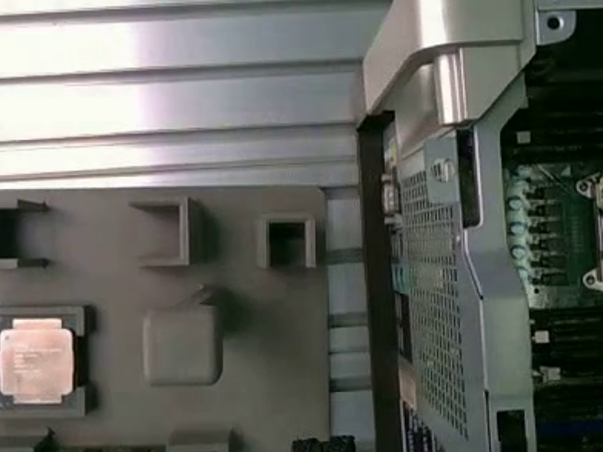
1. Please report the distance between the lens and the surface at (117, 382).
36.5 centimetres
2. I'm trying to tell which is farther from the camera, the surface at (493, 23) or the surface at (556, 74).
the surface at (556, 74)
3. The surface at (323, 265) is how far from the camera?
37.5 centimetres
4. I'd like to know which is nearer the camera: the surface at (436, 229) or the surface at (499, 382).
the surface at (499, 382)
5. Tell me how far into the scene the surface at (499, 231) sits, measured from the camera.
22.8 centimetres
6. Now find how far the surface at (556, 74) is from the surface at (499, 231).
17.2 centimetres
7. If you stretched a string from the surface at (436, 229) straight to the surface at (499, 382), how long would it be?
7.6 centimetres
